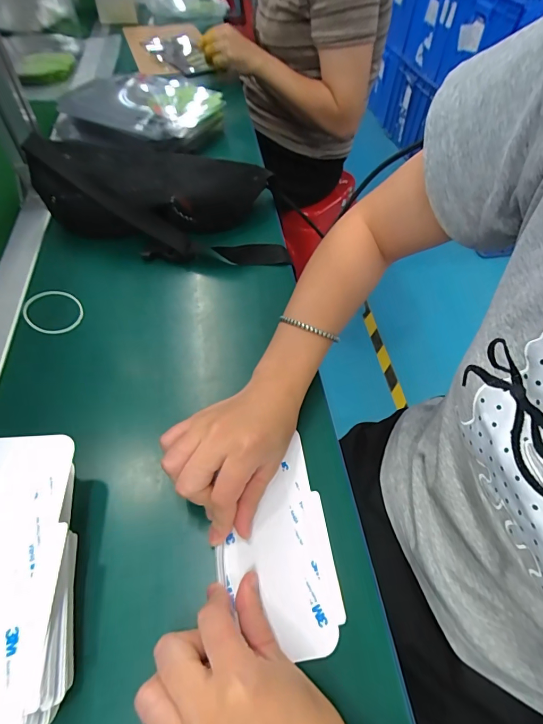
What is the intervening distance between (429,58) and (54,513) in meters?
2.143

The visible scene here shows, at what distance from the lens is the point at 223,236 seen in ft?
1.575

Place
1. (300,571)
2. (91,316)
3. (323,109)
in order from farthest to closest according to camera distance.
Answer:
(323,109)
(91,316)
(300,571)

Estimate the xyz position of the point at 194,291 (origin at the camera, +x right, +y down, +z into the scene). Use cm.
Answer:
(-8.7, -7.9, 42.4)

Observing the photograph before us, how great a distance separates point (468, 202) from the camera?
26.3 cm

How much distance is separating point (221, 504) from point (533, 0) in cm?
168.8

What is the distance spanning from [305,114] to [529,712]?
3.167ft

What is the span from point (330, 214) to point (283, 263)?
0.628m

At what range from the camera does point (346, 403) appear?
122.2cm

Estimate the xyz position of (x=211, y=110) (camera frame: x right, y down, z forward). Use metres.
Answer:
(-0.095, -0.397, 0.594)

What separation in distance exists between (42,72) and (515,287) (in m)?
0.843

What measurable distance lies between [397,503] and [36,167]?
0.535 m

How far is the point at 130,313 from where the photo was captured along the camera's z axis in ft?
1.330

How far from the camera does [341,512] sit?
0.972ft

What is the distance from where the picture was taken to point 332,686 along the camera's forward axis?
0.229 meters

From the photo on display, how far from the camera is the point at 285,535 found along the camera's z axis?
0.924ft

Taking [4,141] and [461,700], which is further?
[4,141]

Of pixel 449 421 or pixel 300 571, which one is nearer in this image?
pixel 300 571

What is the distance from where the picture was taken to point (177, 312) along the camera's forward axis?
1.347ft

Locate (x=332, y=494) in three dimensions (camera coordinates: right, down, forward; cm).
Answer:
(4.9, 10.6, 30.3)

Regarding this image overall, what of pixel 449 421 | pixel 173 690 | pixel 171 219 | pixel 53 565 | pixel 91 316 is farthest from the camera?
pixel 171 219

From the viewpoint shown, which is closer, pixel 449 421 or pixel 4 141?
pixel 449 421

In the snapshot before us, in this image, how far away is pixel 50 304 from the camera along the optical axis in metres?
0.392
